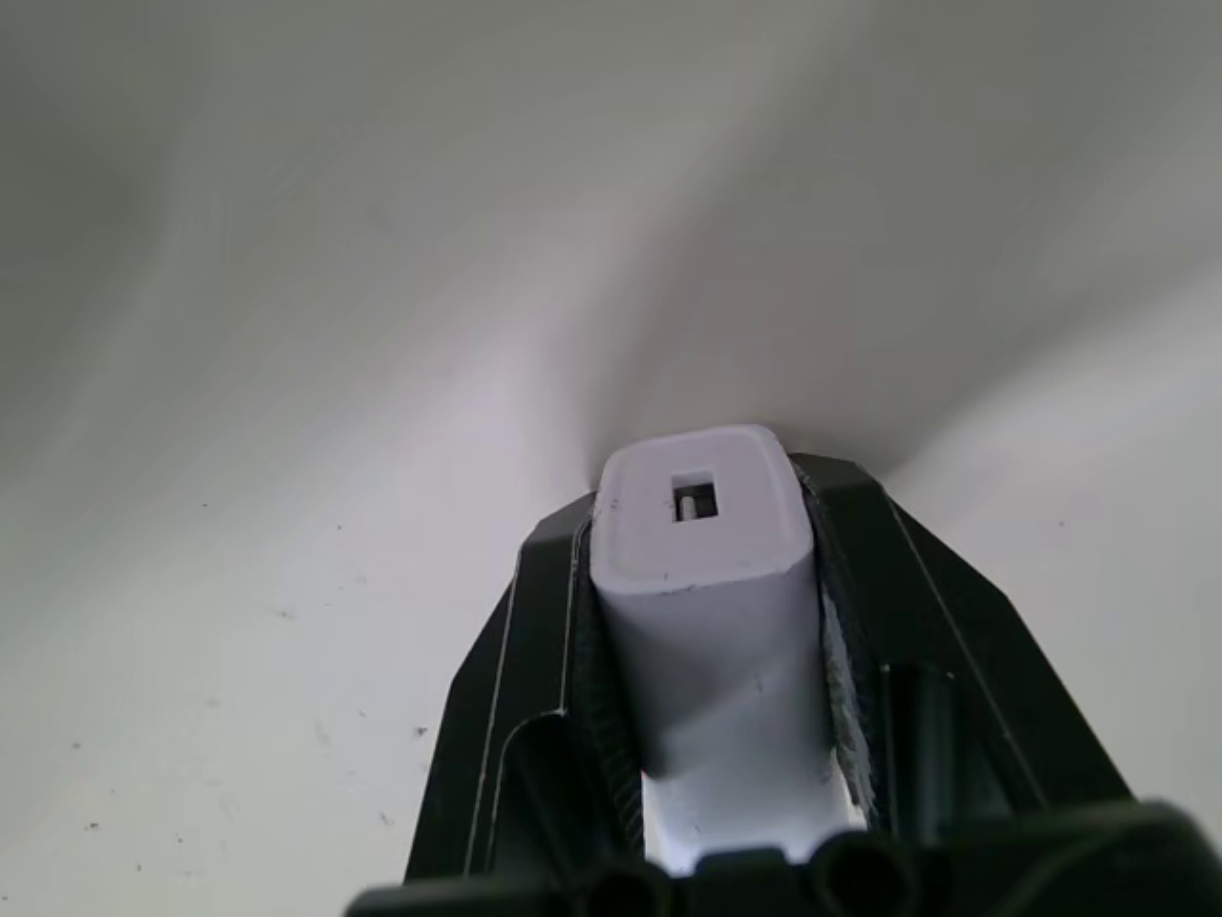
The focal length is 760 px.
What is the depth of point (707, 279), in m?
0.09
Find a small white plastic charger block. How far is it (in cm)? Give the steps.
Location: (701, 543)
Edge pixels: (618, 661), (817, 635)
Span in the image = √((817 − 618)² + (661 − 635)²) = 201 px
Actual span ≈ 2.0 cm
Depth = focal length × actual span ÷ span in the image = 760 × 2.0 ÷ 201 = 7.6 cm
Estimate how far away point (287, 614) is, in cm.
11.5
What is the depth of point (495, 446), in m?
0.10
